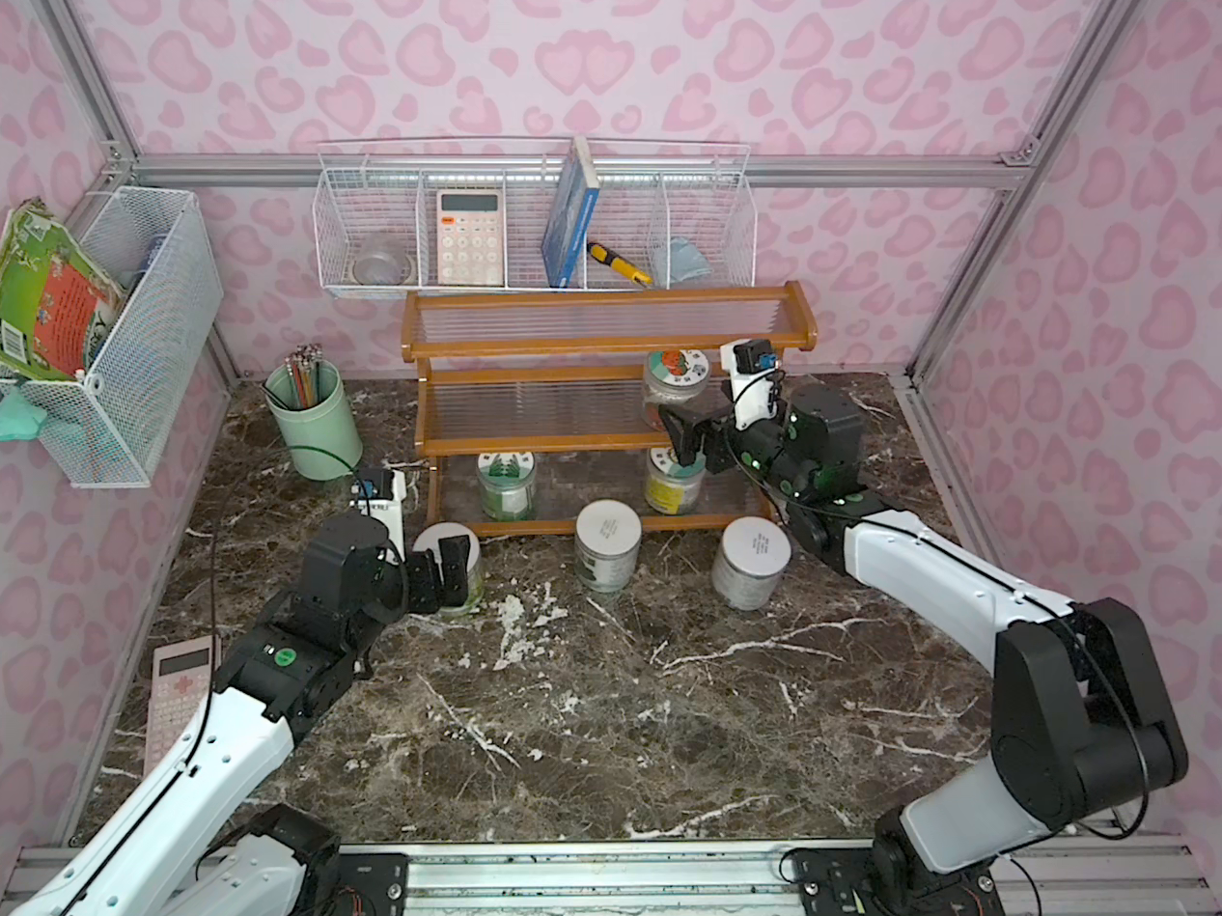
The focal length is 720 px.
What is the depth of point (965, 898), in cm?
73.7
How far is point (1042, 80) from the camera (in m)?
0.91
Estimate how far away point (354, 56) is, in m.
0.89
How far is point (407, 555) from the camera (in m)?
0.69
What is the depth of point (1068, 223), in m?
0.95
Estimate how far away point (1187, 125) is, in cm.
77.0
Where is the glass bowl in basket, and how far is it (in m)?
(373, 267), 0.980 m
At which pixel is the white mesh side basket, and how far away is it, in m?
(105, 426), 0.740 m
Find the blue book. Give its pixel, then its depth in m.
(567, 225), 0.905 m
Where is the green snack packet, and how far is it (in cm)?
(50, 299), 75.2 cm
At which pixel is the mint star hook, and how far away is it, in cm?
(15, 419), 63.7 cm
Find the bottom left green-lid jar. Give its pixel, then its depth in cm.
(506, 479), 97.2 cm
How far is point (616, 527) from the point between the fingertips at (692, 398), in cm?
19.1
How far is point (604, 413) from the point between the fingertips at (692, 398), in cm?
26.9
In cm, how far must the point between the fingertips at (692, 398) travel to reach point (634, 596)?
28.5
